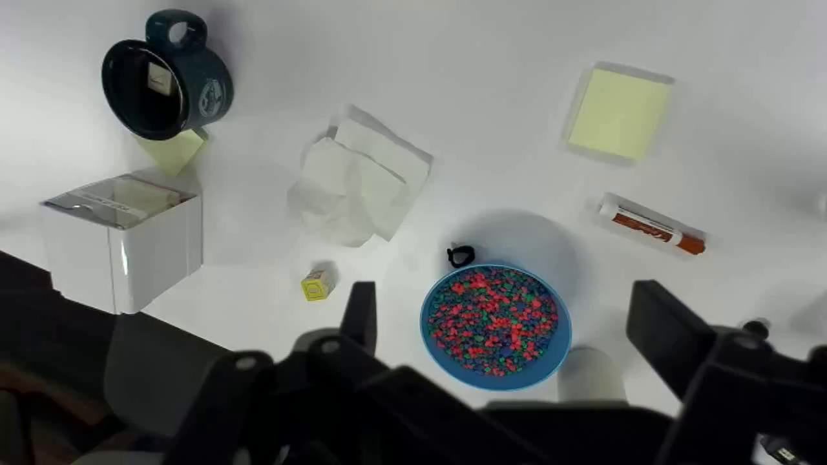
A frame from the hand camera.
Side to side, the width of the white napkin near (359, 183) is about 6 inches.
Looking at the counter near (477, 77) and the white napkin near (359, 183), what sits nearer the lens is the counter.
